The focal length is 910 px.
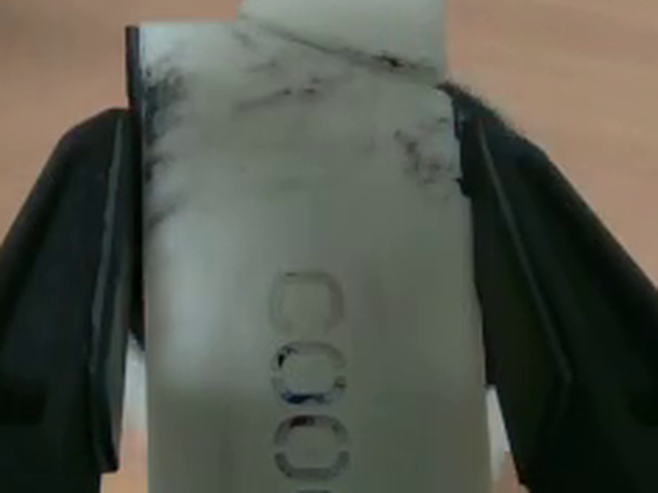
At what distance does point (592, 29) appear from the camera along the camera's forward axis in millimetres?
581

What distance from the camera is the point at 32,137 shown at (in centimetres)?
54.8

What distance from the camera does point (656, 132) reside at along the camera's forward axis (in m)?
0.537

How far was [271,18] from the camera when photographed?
129mm

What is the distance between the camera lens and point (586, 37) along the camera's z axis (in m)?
0.579

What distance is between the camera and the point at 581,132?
53.6cm

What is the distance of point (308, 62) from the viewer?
125 millimetres

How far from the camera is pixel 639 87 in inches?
21.93
